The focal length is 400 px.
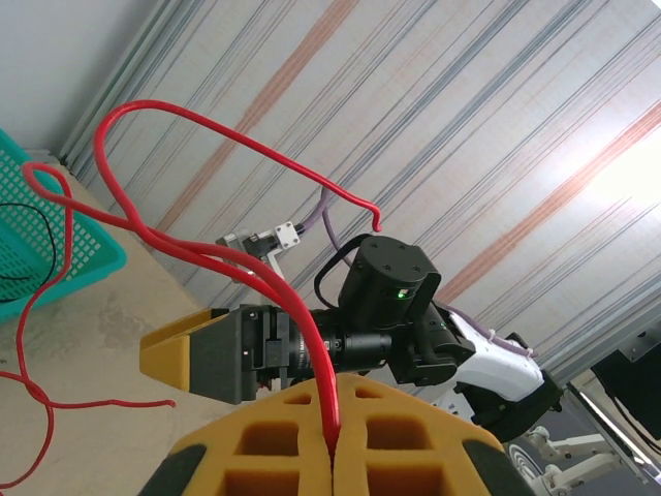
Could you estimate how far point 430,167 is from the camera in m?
0.761

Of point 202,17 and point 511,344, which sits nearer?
point 511,344

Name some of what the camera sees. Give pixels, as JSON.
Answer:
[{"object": "red cable", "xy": [328, 413]}]

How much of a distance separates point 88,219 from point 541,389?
67.3cm

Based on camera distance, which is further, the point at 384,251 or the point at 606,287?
the point at 606,287

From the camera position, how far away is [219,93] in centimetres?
80.3

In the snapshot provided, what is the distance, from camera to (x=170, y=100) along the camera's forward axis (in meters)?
0.826

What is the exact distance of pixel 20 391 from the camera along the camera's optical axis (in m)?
0.473

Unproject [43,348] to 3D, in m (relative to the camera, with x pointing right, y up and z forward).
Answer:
(-0.375, -0.137, 0.529)

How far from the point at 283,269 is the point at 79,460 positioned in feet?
1.578

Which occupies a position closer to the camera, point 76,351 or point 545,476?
point 76,351

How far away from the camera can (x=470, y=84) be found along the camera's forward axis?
2.362 feet

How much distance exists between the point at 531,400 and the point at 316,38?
2.254ft

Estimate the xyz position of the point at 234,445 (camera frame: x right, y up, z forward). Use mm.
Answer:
(-15, -32, 64)

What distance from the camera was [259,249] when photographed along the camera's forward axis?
317mm

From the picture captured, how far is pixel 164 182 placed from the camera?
2.839 feet

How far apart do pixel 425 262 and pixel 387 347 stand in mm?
75

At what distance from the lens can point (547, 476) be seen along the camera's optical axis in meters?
1.256
